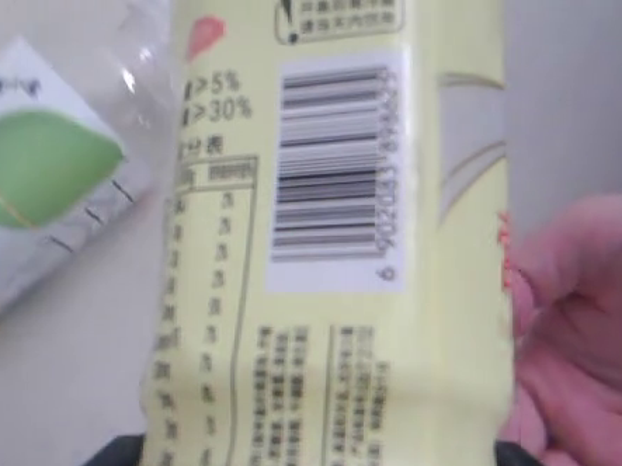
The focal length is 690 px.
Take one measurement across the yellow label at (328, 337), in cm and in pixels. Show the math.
Actual span ≈ 5.0 cm
Endpoints: (160, 327), (513, 349)
Span in pixels = √((513 − 160)² + (349 − 327)²) = 354 px
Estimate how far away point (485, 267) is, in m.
0.097
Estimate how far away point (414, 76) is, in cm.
9.3
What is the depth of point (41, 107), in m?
0.228
